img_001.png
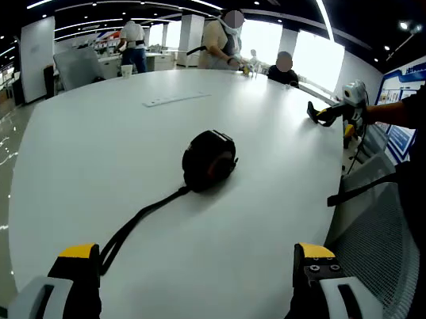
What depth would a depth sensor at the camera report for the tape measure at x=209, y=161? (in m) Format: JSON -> {"result_m": 0.227}
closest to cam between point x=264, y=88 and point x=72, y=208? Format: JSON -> {"result": "point x=72, y=208"}
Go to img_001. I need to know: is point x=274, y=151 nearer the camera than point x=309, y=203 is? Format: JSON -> {"result": false}
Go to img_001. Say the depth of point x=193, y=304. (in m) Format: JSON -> {"result_m": 0.138}
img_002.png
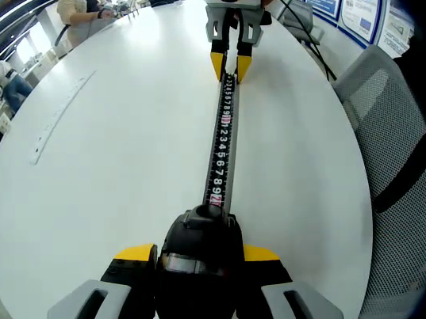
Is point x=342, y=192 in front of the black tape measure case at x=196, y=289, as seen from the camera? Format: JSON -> {"result": false}
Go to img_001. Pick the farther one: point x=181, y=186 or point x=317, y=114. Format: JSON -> {"result": "point x=317, y=114"}
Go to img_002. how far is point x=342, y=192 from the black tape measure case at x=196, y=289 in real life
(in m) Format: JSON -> {"result_m": 0.204}
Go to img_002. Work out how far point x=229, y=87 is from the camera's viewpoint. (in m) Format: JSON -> {"result_m": 0.238}
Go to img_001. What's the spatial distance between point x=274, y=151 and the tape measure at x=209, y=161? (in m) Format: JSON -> {"result_m": 0.257}
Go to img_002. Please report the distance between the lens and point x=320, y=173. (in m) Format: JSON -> {"result_m": 0.179}
